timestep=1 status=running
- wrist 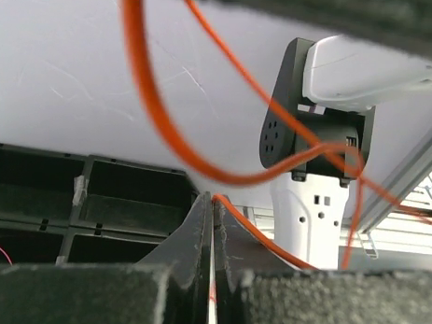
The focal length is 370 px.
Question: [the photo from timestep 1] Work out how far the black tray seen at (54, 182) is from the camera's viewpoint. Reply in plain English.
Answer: Its depth is about 0.53 m.

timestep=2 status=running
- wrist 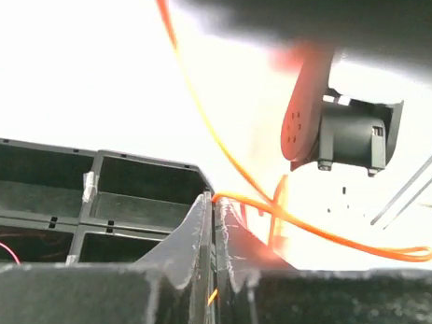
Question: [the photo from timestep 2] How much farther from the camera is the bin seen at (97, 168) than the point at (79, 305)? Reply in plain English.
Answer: Estimated 0.43 m.

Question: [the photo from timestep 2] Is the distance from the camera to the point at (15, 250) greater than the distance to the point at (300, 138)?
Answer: yes

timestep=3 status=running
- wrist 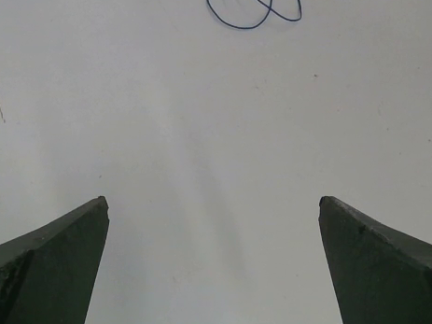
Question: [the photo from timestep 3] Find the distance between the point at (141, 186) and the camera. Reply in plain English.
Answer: 0.36 m from the camera.

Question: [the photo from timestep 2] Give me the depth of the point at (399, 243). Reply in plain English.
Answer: Somewhere near 0.62 m.

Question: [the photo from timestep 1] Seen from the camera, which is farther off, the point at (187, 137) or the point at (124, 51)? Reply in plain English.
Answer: The point at (187, 137) is deeper.

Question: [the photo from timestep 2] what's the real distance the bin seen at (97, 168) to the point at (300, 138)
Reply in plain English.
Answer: Roughly 0.27 m.

